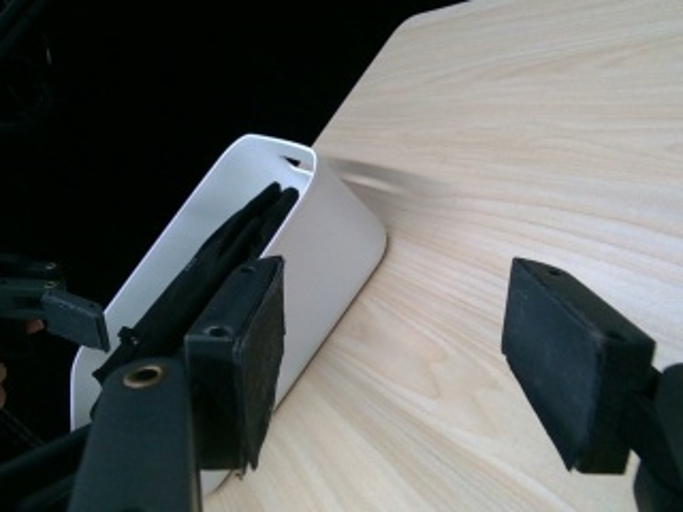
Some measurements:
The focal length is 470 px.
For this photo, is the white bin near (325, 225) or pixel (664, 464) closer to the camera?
pixel (664, 464)

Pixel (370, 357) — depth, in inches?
12.6

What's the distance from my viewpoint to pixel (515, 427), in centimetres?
22.9

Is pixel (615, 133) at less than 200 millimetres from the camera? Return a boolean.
false

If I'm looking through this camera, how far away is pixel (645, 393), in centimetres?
6.8

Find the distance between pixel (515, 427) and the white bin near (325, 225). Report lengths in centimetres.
16.9

